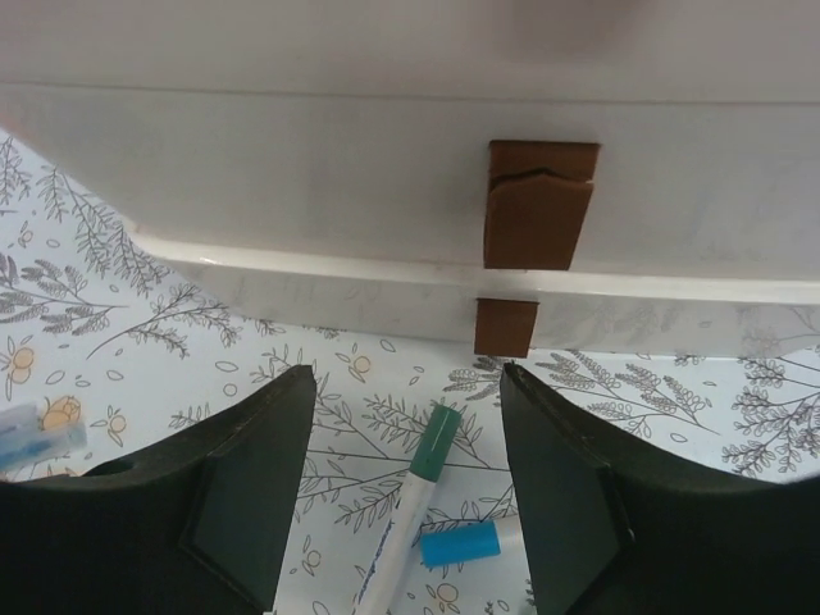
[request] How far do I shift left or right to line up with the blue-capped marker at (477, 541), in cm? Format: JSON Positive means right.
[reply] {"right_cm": 2.8}
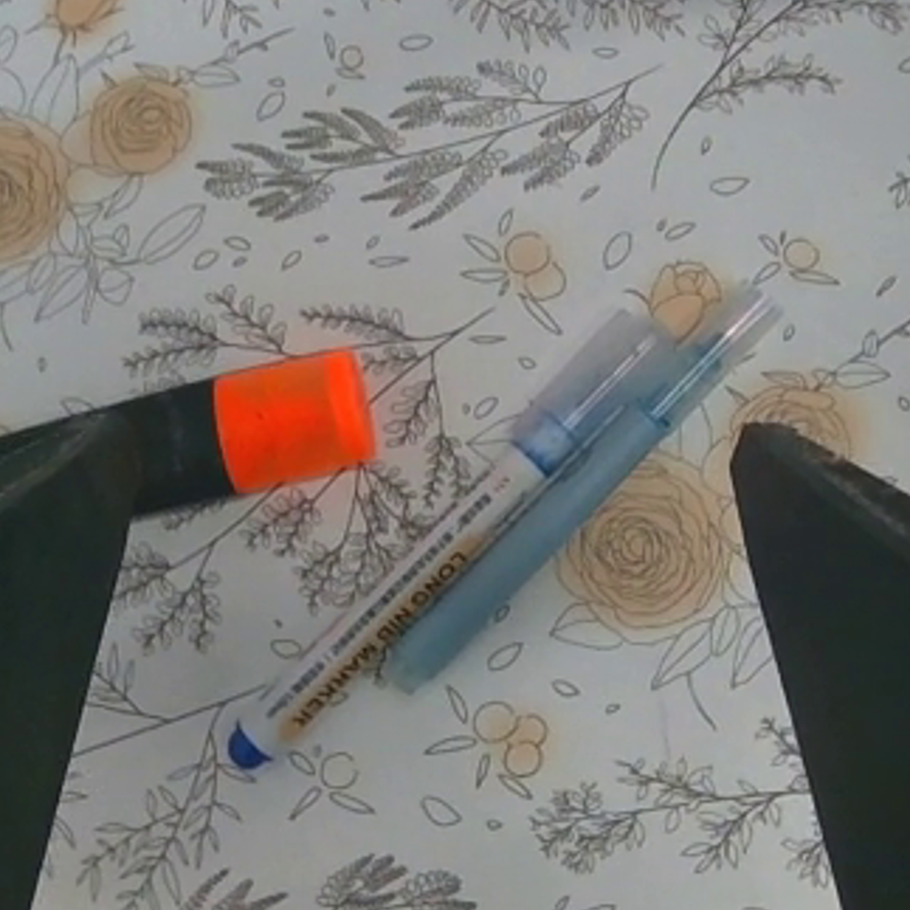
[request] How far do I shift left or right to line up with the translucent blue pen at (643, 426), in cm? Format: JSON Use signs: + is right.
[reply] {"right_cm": 4.5}
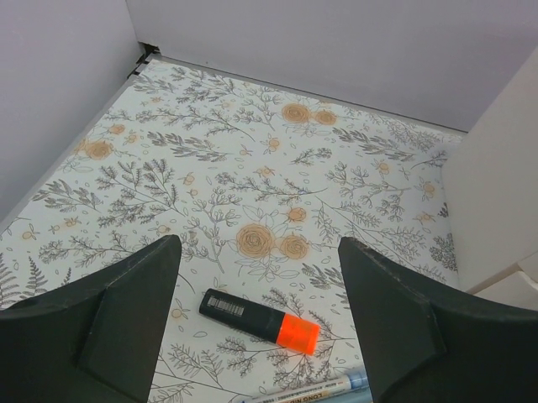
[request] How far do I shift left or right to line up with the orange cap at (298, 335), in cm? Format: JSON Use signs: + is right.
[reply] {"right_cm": 3.1}
